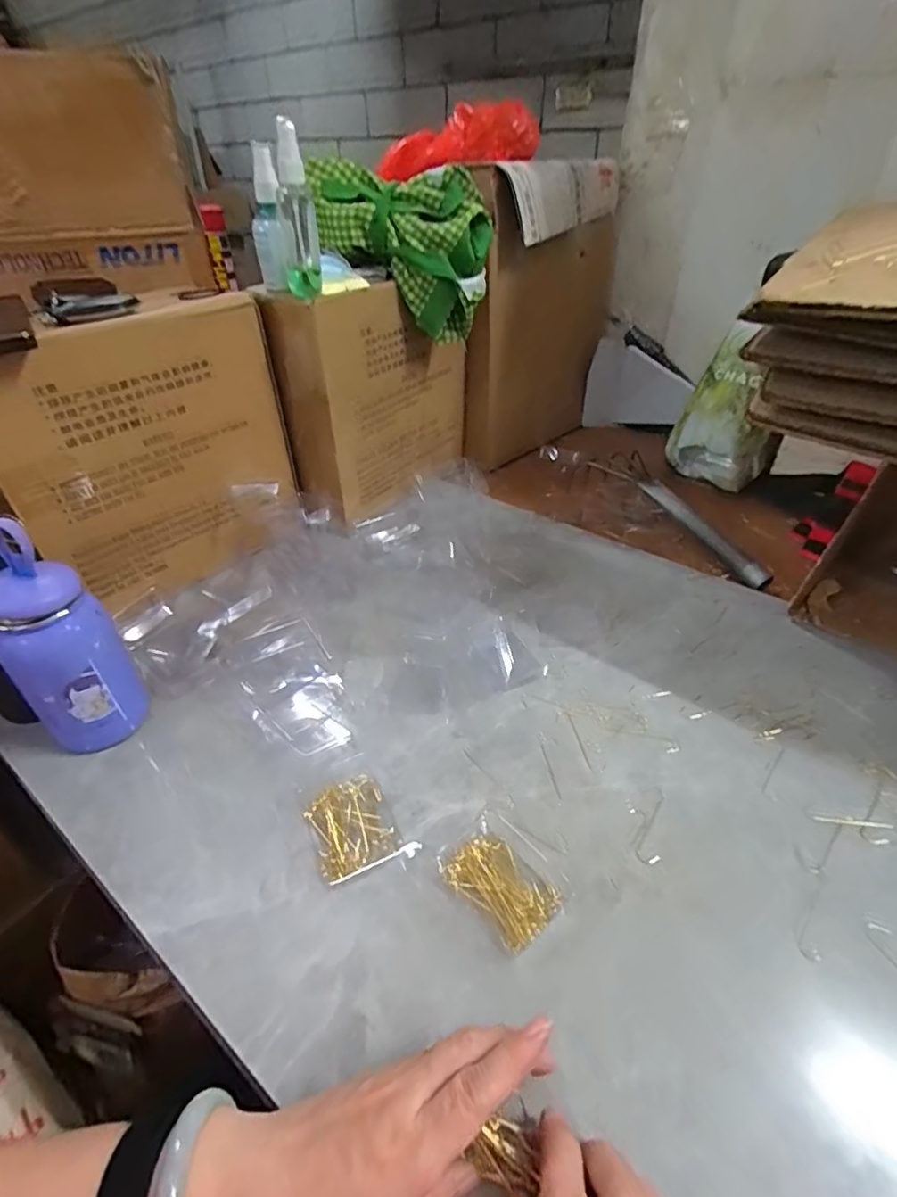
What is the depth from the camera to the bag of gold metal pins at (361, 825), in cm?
39.0
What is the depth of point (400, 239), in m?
0.586
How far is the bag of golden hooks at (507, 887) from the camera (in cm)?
36.6
